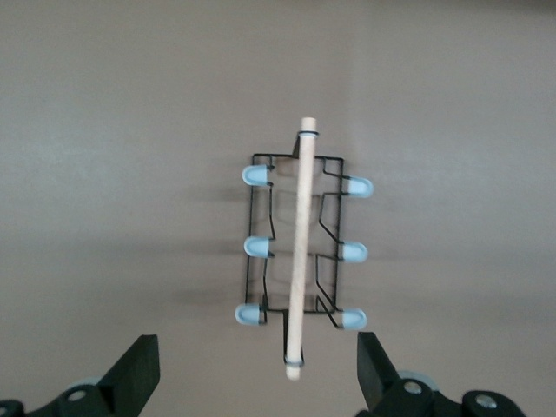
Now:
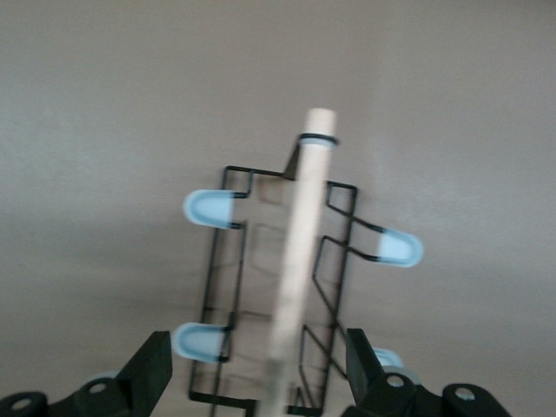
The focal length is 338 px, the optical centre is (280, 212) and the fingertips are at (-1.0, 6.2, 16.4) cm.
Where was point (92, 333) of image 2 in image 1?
[177, 274]
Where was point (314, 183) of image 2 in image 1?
[309, 163]
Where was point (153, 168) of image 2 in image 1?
[205, 161]
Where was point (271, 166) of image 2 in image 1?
[283, 150]
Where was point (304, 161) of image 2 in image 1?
[302, 147]
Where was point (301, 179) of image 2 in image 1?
[302, 160]
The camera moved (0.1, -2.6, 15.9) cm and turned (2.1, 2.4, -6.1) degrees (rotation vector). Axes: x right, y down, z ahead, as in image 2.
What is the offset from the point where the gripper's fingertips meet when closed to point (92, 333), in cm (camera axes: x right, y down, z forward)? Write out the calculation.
Match in image 1: (177, 274)
Lens distortion: small
With the camera's turn undone = (177, 274) rotated by (-2.1, -2.4, 6.1) degrees = (154, 276)
Parallax in x = 154 - 92 = 62 px
Pixels from centre = 154 - 280 = -126 px
Depth = (focal length * move right - pixels from centre * move ahead) / parallax = (338 * 0.1 - (-126) * 15.9) / 62 = (33.8 - (-2003.4)) / 62 = 2037.2 / 62 = 32.9 cm
Right of the camera ~ -18.5 cm
Down from the camera ~ 12.0 cm
From the fingertips = (right, down, depth) - fingertips = (-18.5, 12.0, 32.9) - (-1.0, 6.2, 16.4) = (-17.5, 5.8, 16.5) cm
Is that point where the fingertips would close? no
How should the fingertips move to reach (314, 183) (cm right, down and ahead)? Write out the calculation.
Match in image 1: (309, 163)
Lens distortion: small, but there's too little parallax to triangulate reliably
Depth by eye ~ 16.3 cm
Right of the camera = (x - centre x) * depth / focal length = (314 - 280) * 16.3 / 338 = 1.6 cm
Down from the camera = (y - centre y) * depth / focal length = (183 - 212) * 16.3 / 338 = -1.4 cm
From the fingertips = (right, down, depth) - fingertips = (1.6, -1.4, 16.3) - (-1.0, 6.2, 16.4) = (2.6, -7.6, -0.1) cm
Is that point where the fingertips would close? no
